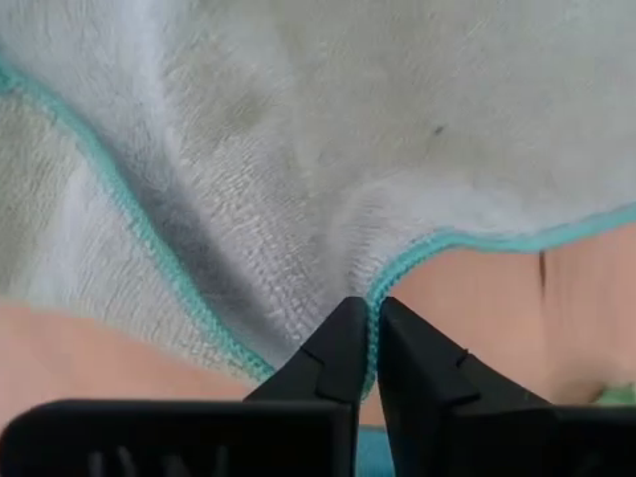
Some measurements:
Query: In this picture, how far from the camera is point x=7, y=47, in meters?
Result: 0.128 m.
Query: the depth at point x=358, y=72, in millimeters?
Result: 135 mm.
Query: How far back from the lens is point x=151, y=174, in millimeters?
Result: 138 mm.
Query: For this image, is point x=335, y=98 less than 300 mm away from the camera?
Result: Yes.
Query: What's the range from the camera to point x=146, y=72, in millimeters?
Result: 128 mm.
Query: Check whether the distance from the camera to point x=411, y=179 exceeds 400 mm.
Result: No.
